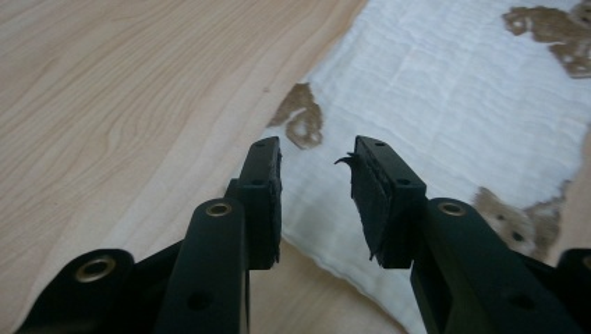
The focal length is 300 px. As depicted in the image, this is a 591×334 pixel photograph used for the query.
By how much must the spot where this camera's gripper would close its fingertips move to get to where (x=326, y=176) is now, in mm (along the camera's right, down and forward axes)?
(7, -2, 47)

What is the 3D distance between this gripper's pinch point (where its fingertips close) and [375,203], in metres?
0.028

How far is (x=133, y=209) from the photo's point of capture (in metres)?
0.151

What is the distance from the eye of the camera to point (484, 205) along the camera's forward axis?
0.154 metres

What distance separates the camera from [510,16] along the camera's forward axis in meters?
0.212

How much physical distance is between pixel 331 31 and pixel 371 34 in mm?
27

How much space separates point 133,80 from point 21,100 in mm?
65

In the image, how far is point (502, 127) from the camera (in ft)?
0.566

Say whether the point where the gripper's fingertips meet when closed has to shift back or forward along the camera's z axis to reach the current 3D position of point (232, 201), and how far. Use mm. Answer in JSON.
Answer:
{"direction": "back", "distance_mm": 35}

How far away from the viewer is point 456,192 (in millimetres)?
155

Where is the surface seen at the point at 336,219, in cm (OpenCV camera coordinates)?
(2.1, 2.6, 15.0)

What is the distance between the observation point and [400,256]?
3.23 inches

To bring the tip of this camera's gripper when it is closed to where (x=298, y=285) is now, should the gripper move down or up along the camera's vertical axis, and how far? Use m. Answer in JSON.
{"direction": "down", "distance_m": 0.048}

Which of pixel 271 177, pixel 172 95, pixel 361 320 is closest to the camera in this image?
pixel 271 177

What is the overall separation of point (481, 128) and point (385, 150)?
10.9 cm

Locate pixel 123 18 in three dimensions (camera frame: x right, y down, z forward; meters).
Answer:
(-0.118, -0.102, 0.206)

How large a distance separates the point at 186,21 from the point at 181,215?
0.450ft

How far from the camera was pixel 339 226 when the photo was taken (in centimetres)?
14.8

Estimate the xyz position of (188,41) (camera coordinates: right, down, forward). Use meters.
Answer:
(-0.069, -0.083, 0.198)

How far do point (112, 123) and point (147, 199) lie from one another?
54mm

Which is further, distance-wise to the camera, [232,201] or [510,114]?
[510,114]

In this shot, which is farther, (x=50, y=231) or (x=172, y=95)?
(x=172, y=95)

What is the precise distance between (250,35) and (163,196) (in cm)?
11.9

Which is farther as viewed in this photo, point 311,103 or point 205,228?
point 311,103

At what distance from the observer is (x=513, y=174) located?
0.526 feet

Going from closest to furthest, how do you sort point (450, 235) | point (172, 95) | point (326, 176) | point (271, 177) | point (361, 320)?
point (450, 235) → point (271, 177) → point (361, 320) → point (326, 176) → point (172, 95)

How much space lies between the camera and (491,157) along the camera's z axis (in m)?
0.164
